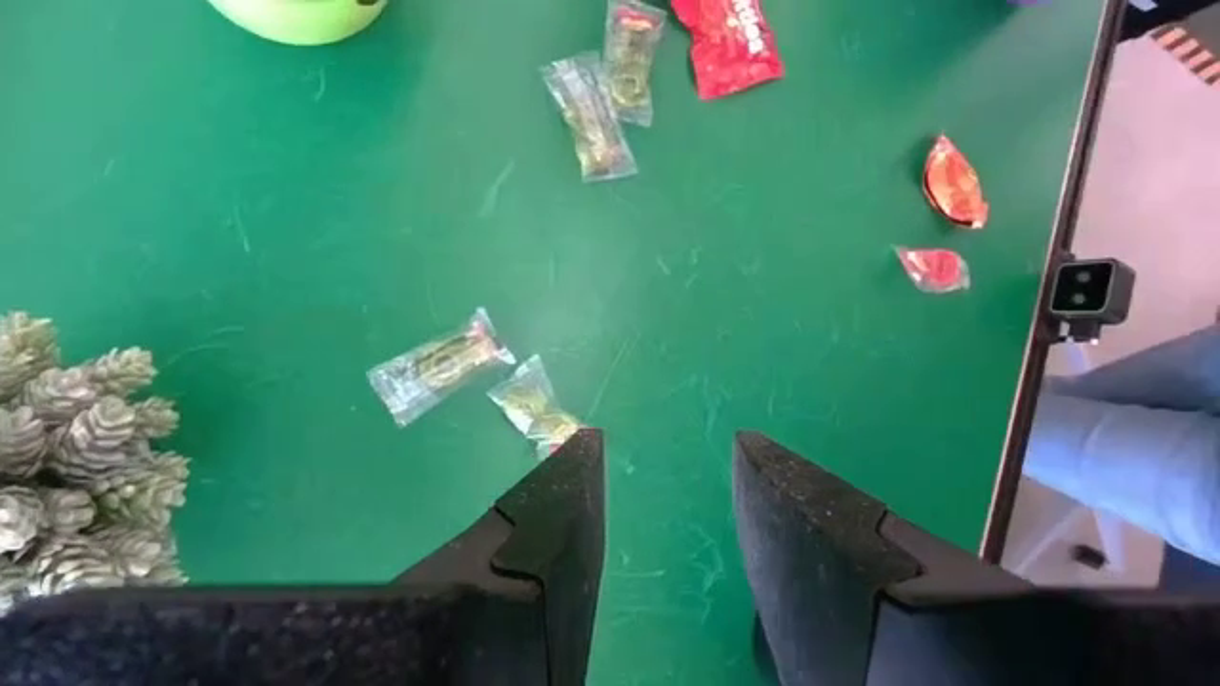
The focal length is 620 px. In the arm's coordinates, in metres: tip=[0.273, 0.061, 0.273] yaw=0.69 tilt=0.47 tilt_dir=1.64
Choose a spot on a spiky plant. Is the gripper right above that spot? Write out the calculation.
Spiky plant: pixel (58, 448)
Where the gripper would land: (505, 393)
Error right in the image ≈ -0.173 m
Error up in the image ≈ -0.013 m
Image right, in the arm's axes = (cos(yaw), sin(yaw)) = (cos(0.69), sin(0.69)) = (0.771, 0.637)
Image up, in the arm's axes = (-sin(yaw), cos(yaw)) = (-0.637, 0.771)
Move = error right × image right + error up × image up = -0.173 × (0.771, 0.637) + (-0.013) × (-0.637, 0.771) = (-0.125, -0.120) m
Target = tip + move = (0.273, 0.061) + (-0.125, -0.120) = (0.148, -0.059) m
Length of the move = √((-0.125)² + (-0.120)²) = 0.173 m
Lined up (within 0.02 m)? 0.173 ≥ 0.02, so no
